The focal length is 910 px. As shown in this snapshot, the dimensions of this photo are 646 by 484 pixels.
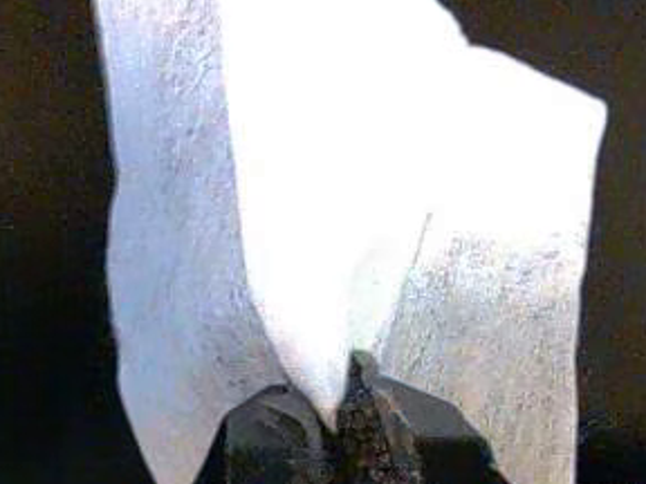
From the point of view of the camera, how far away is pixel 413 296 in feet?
0.392

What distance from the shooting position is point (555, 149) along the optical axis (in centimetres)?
13.5

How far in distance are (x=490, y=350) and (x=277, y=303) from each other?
0.046 m

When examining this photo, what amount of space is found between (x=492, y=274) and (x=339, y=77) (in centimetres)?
3.9

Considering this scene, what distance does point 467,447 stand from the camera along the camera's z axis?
0.077 m

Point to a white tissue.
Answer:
[297, 113]

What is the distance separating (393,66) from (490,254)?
31 mm

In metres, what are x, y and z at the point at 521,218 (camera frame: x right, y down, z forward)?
(0.027, -0.003, 0.132)

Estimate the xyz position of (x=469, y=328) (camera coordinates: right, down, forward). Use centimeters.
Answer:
(2.0, 1.2, 12.7)

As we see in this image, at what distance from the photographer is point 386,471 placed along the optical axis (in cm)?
7.5

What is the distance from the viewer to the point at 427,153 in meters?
0.118

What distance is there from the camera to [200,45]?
0.341 feet

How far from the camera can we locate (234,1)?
10.3 cm

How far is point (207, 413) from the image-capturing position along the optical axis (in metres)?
0.109
